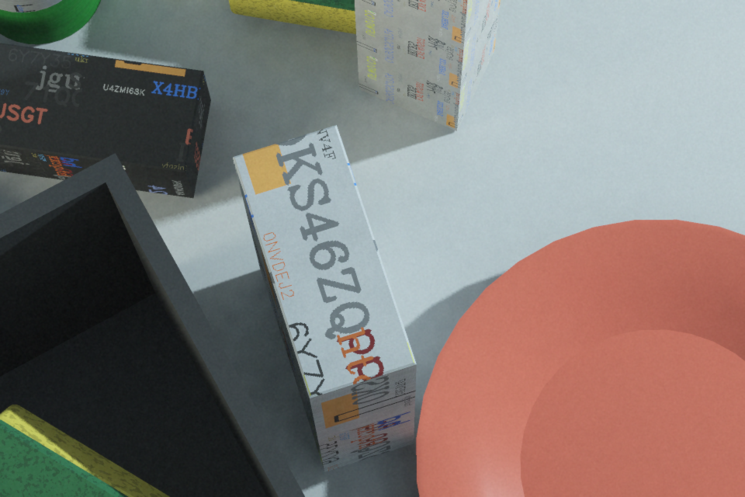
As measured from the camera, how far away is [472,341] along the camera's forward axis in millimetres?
928

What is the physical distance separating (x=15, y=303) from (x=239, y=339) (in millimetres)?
122

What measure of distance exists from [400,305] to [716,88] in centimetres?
17.4

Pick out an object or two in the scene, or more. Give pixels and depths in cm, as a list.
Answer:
- box (330, 297): 78.5 cm

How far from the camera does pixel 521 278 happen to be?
0.934 meters

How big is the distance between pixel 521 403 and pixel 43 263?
0.734 feet

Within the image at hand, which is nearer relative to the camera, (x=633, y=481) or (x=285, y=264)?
(x=285, y=264)

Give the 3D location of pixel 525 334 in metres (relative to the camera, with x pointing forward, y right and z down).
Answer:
(0.936, 0.066, 0.037)

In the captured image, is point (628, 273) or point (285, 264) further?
point (628, 273)

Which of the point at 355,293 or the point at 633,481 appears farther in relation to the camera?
the point at 633,481

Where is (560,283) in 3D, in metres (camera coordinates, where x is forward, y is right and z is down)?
(0.938, 0.081, 0.015)

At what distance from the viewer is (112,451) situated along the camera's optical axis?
3.064ft

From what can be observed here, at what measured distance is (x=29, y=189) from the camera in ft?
3.178

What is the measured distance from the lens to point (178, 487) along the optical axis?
93.0cm

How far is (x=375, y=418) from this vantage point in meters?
0.851

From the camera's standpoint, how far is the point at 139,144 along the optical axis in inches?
36.65

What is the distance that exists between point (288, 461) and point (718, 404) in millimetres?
187

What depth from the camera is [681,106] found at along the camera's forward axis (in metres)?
0.975
